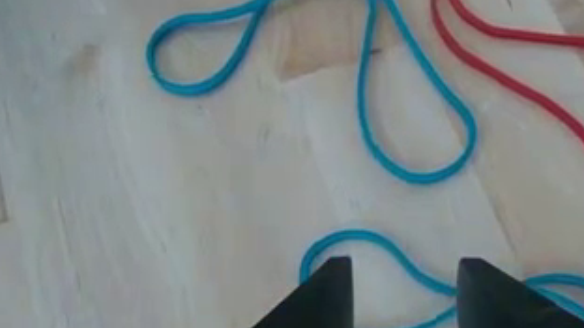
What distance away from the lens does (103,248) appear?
0.575ft

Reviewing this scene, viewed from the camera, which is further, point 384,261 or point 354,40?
point 354,40

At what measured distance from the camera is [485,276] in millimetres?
94

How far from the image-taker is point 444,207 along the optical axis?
169mm

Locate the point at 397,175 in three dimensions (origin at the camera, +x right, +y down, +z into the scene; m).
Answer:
(0.031, 0.003, 0.172)

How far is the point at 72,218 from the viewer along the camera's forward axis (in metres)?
0.179

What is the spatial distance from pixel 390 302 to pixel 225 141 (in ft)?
0.219

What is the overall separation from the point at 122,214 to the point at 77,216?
1.3cm

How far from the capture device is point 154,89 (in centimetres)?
19.1

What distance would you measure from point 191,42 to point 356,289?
0.092 meters

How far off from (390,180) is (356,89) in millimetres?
31

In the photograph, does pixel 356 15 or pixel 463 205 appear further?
pixel 356 15

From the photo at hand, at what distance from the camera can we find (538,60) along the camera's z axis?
0.181 metres

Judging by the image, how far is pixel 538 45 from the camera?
7.18 inches

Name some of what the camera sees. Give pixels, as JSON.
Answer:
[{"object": "blue band", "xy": [392, 327]}]

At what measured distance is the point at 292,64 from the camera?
18.9cm

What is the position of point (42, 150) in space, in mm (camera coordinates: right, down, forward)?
(-73, -4, 188)
